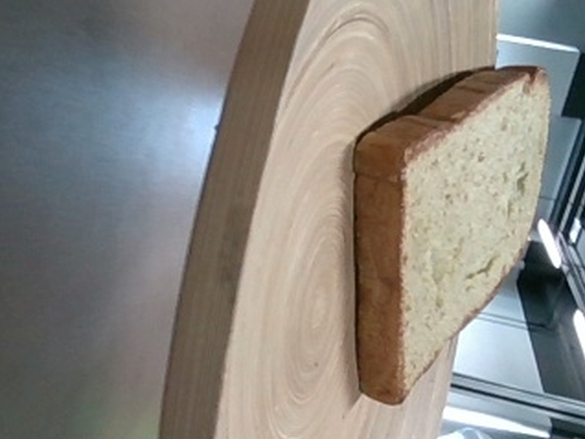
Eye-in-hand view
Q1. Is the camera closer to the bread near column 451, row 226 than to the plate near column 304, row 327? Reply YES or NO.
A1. NO

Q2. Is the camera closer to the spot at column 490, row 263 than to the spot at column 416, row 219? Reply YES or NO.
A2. NO

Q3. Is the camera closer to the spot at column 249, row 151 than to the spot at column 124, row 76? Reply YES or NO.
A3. YES

